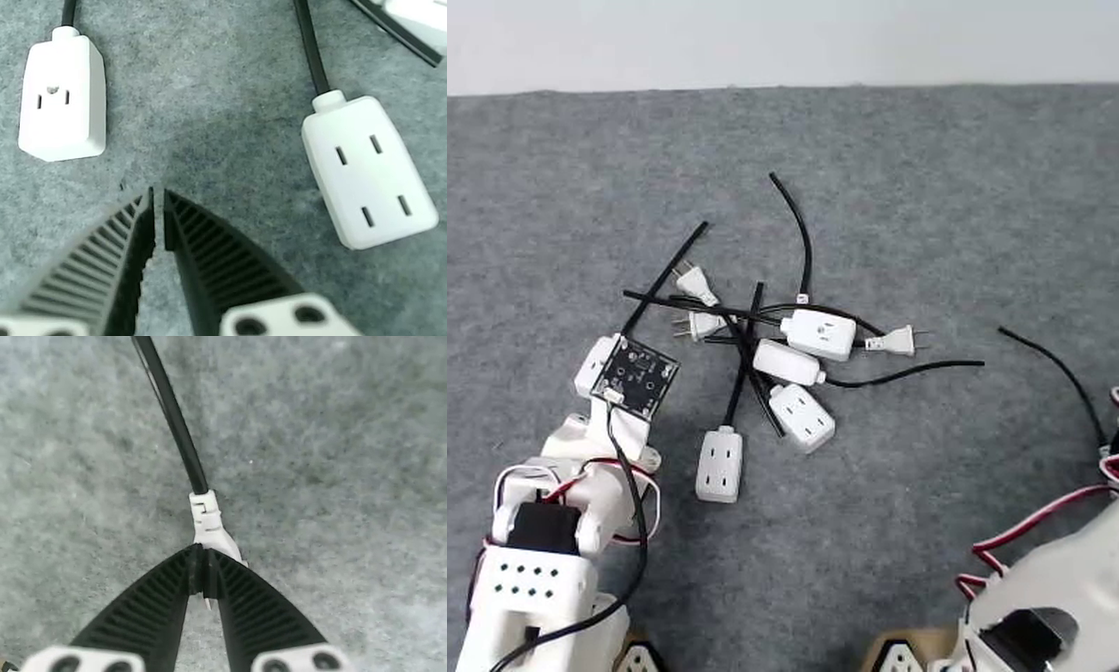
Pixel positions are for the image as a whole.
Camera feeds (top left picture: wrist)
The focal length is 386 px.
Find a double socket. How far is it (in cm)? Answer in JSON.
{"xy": [365, 168], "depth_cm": 13.0}
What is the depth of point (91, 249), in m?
0.096
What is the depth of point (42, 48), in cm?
16.3
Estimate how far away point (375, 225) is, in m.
0.125
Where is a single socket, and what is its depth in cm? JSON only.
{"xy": [62, 99], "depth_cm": 15.3}
